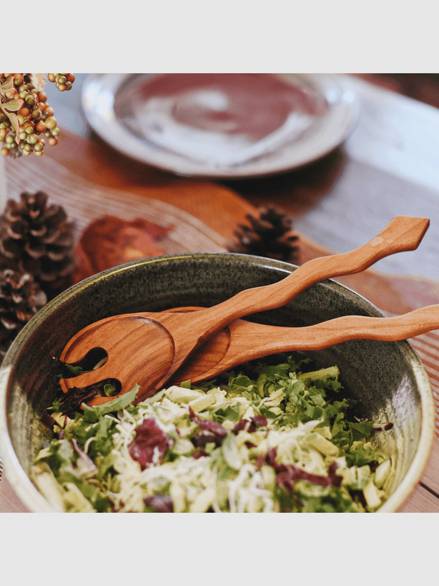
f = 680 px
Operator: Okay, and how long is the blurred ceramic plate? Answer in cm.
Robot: about 28.0 centimetres
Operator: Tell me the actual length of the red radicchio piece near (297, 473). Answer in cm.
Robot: about 5.0 centimetres
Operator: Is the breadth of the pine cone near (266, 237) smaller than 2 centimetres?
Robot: no
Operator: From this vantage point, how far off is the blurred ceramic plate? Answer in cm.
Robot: about 72.4 centimetres
